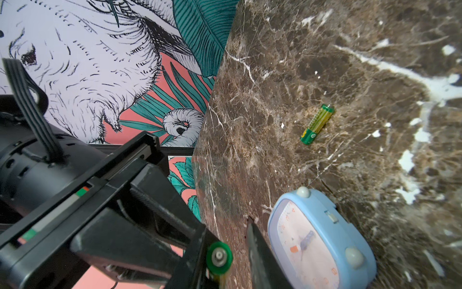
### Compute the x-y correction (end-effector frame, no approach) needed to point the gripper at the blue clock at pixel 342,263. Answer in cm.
About 8.8 cm to the right and 4.6 cm down.

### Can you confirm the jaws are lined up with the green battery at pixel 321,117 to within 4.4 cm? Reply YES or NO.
NO

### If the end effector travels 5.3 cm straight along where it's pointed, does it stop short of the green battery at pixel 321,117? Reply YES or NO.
YES

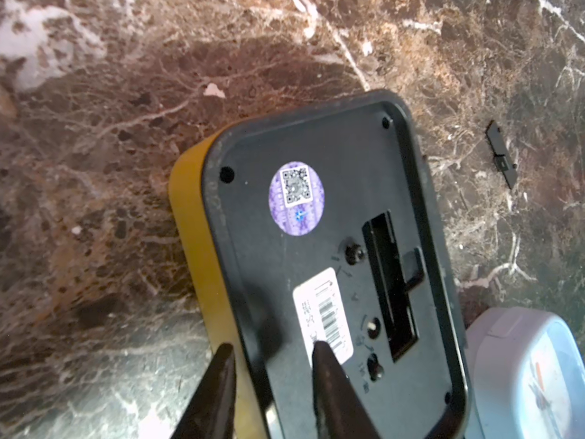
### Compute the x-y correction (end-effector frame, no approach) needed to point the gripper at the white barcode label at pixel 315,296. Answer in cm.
About 1.5 cm to the right and 0.4 cm up.

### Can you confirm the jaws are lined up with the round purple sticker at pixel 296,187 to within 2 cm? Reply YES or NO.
NO

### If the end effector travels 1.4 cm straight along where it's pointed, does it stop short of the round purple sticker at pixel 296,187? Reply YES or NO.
YES

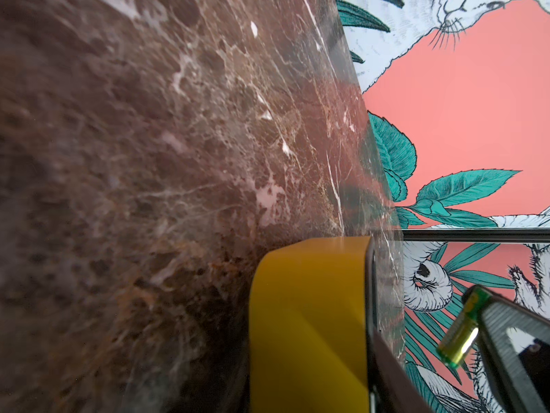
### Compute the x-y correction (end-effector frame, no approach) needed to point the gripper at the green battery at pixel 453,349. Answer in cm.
About 8.9 cm to the right and 5.0 cm down.

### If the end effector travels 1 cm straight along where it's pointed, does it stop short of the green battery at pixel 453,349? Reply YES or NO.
YES

